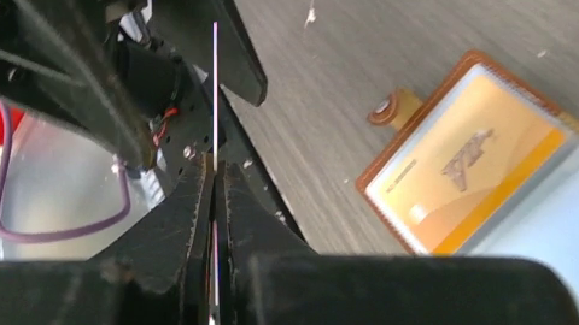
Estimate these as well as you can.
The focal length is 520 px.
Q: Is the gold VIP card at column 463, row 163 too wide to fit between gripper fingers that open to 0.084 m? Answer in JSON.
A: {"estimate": false}
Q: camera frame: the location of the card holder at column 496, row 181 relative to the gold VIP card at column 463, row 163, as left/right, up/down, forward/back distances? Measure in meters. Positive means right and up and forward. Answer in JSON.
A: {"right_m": 0.009, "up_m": -0.007, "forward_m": -0.014}
